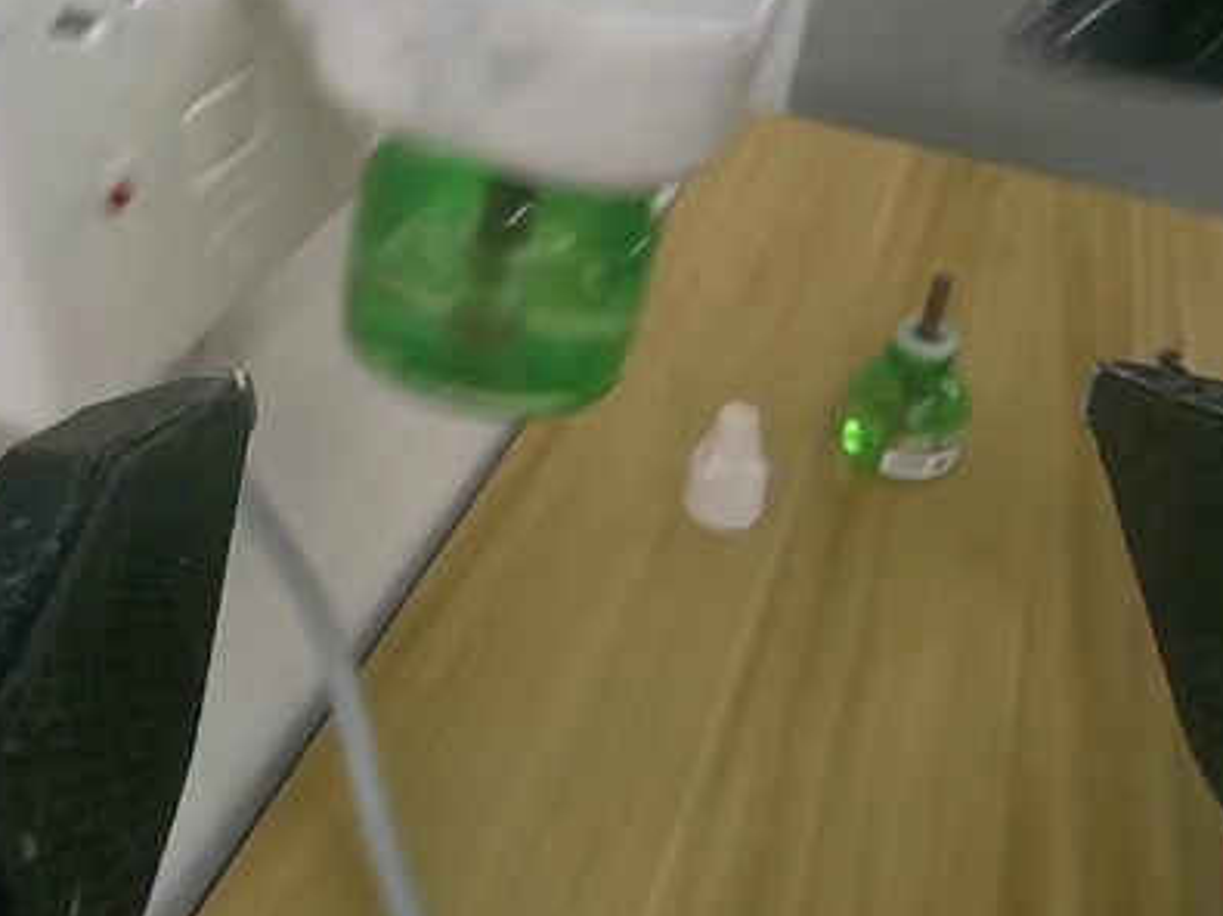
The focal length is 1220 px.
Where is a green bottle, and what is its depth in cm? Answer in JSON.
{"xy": [902, 428], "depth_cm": 42.3}
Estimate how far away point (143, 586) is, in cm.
7.8
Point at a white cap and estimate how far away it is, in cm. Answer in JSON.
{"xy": [732, 468], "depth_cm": 39.7}
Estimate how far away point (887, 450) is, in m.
0.426
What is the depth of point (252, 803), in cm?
30.8
